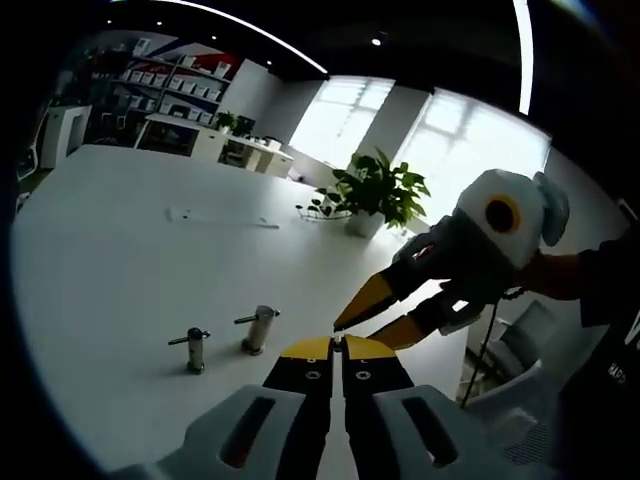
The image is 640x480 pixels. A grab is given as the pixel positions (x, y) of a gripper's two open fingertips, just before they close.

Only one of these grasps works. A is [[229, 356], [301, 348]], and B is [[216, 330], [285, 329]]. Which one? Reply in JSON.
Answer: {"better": "B", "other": "misses"}

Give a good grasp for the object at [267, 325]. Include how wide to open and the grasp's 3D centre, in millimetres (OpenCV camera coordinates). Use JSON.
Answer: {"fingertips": [[244, 310], [269, 352]], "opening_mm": 60, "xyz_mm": [-82, 93, 203]}

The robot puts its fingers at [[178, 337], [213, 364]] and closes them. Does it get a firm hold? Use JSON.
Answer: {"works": true}

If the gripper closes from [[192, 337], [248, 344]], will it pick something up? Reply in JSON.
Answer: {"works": false, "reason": "finger_hits_object"}

